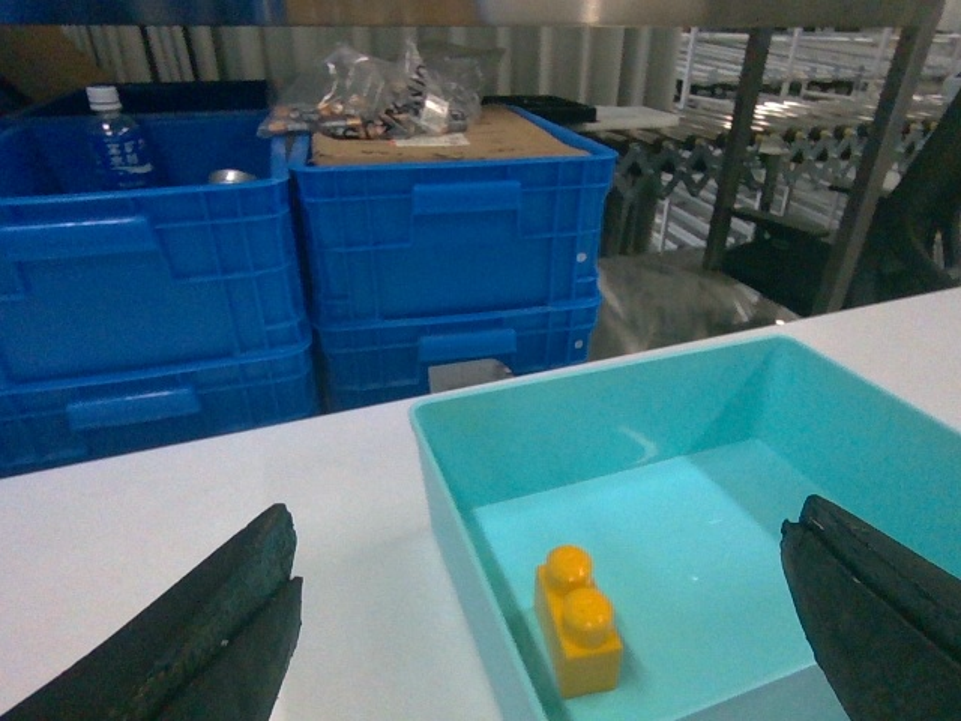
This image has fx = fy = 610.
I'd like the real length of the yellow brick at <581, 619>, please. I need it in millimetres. 76mm.
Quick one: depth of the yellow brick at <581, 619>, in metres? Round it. 0.30m.
